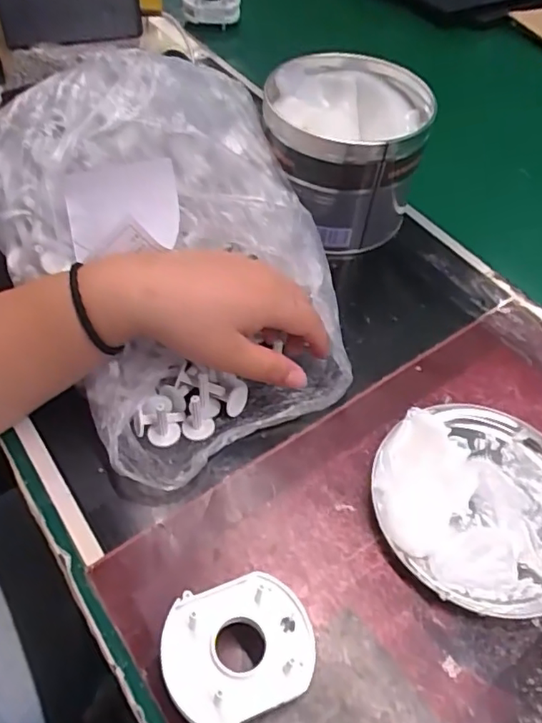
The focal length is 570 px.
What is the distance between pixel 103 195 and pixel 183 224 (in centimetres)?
5.6

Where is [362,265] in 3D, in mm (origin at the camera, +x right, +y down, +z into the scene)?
(76, -80, 483)

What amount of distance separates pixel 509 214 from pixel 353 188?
0.669 meters

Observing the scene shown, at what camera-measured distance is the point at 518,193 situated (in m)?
0.956

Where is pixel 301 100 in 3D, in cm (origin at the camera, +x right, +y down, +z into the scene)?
(2.4, -21.2, 46.9)

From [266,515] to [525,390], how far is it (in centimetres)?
20.7

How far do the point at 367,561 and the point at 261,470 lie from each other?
80 millimetres

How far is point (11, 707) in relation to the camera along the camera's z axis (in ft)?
1.366

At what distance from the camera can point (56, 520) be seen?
32.0 centimetres

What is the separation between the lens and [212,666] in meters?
0.261

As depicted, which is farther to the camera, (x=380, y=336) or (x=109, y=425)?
(x=380, y=336)

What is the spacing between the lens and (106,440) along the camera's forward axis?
13.21 inches

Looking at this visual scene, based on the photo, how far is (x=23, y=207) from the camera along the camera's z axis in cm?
38.1

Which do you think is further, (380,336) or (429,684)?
(380,336)

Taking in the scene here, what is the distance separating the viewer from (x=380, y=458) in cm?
34.7

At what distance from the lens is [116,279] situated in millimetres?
312

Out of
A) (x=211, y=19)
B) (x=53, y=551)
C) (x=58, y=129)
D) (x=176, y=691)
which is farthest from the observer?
(x=211, y=19)

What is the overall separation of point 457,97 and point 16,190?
756 millimetres

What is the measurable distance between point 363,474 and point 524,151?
746mm

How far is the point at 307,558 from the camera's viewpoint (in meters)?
0.323

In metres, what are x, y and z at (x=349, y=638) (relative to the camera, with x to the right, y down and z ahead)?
(0.041, 0.145, 0.298)

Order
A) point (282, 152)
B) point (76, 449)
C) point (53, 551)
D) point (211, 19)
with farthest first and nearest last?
point (211, 19), point (282, 152), point (76, 449), point (53, 551)

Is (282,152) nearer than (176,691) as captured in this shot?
No
